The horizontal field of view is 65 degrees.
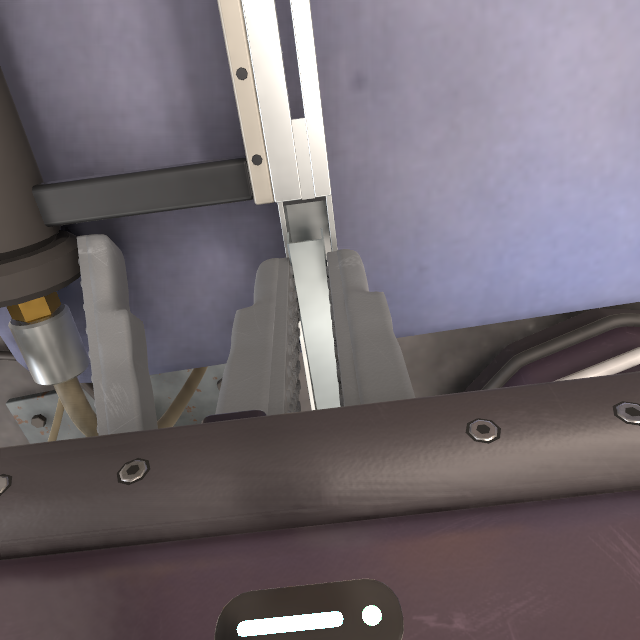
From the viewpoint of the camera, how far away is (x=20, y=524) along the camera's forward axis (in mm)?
67

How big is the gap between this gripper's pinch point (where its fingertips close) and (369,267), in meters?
0.051

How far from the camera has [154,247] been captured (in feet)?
0.658

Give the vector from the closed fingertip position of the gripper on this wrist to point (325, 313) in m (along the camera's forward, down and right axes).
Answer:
(0.002, 0.011, 0.004)

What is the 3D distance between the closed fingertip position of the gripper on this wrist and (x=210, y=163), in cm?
5.0

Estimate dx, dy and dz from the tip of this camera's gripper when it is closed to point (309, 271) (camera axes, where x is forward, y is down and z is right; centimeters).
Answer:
(-0.7, -0.2, -0.1)

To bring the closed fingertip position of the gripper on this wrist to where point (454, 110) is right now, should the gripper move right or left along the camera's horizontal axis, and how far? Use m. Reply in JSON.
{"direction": "right", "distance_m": 0.051}

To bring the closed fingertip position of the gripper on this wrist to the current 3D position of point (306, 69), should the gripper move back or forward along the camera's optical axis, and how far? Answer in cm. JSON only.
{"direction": "back", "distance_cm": 2.0}

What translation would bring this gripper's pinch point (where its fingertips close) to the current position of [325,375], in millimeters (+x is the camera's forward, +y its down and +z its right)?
(19, 33, 5)

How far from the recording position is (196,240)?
0.655ft

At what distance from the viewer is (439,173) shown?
19.1 cm

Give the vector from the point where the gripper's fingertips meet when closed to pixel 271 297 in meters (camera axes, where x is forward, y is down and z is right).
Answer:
(-0.027, 0.007, -0.011)

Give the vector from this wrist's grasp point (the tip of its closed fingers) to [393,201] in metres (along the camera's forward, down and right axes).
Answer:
(0.032, -0.034, 0.031)

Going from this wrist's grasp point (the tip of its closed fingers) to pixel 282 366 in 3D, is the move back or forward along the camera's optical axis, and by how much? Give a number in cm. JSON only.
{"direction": "back", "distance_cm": 5.3}

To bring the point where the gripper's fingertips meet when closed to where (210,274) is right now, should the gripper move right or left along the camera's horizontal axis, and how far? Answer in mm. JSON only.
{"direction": "left", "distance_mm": 43}

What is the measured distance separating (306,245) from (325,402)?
6.7cm

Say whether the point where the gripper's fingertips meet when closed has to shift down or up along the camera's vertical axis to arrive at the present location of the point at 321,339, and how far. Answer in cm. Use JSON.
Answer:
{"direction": "down", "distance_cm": 1.9}

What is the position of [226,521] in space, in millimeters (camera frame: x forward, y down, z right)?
(63, 25, -12)
